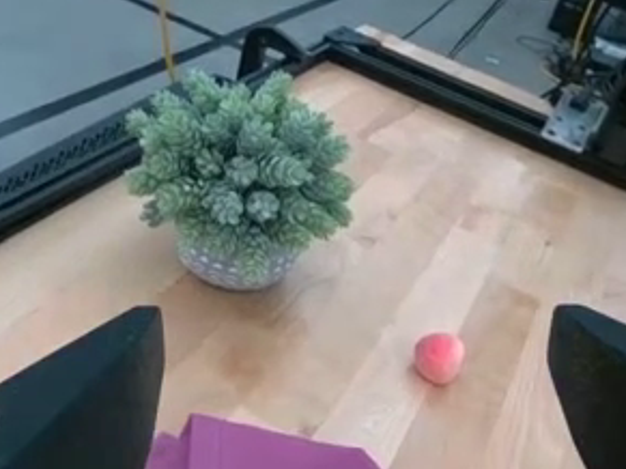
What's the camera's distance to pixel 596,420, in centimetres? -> 9.4 centimetres
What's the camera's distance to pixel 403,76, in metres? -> 0.869 metres
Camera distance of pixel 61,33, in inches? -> 102.0 inches
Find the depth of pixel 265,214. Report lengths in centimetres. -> 42.8 centimetres
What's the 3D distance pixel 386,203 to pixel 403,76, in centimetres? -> 28.0 centimetres
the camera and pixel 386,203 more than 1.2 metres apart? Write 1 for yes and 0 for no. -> 0
